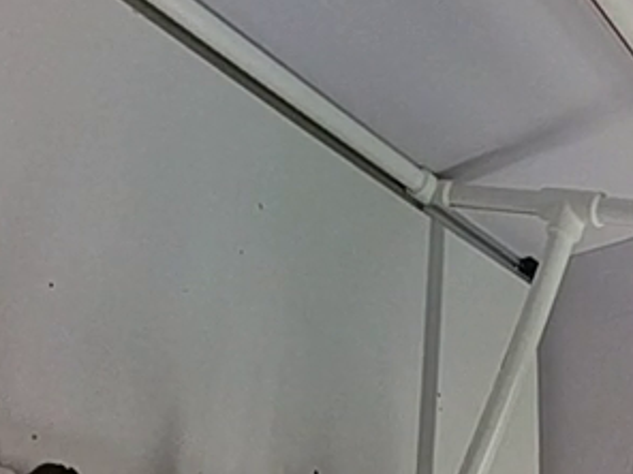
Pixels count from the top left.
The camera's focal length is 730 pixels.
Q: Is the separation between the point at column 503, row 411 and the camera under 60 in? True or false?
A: True.
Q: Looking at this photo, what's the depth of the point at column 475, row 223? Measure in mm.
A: 859 mm.
